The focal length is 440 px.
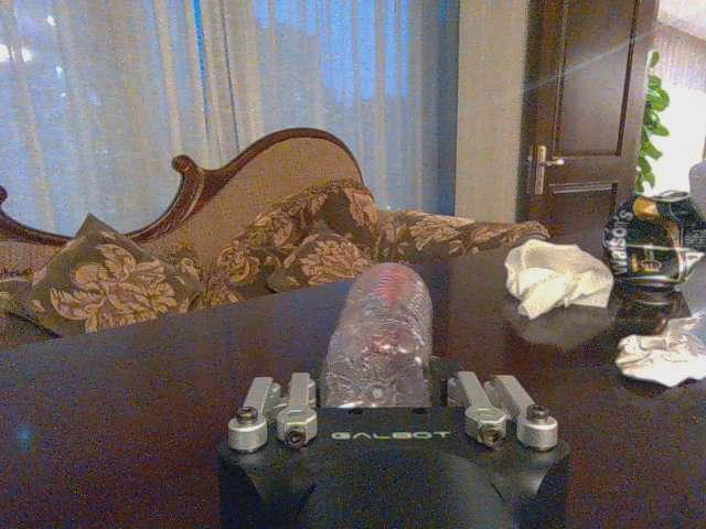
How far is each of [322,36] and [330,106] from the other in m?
0.388

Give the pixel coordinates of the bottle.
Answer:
(377, 337)

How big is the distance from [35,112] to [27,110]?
0.029 meters

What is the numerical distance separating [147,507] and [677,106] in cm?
388.1

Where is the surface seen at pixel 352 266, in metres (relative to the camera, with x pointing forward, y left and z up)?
(1.523, 0.008, 0.013)

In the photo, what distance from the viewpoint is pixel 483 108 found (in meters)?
2.409

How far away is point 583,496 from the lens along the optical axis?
19.0cm

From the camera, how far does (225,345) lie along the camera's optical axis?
359 mm

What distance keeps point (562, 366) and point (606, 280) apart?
169 mm

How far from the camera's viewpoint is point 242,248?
58.85 inches

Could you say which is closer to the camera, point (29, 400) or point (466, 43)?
point (29, 400)

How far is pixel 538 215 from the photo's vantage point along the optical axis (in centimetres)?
225.4

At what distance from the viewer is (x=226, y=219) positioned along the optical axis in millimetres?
1657

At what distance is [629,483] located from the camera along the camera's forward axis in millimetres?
197

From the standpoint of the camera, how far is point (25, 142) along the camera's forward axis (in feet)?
5.959

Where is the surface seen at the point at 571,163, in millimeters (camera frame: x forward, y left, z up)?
(2279, -1145, 561)

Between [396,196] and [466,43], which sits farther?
[396,196]

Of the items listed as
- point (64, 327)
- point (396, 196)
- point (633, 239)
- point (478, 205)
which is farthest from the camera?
point (396, 196)
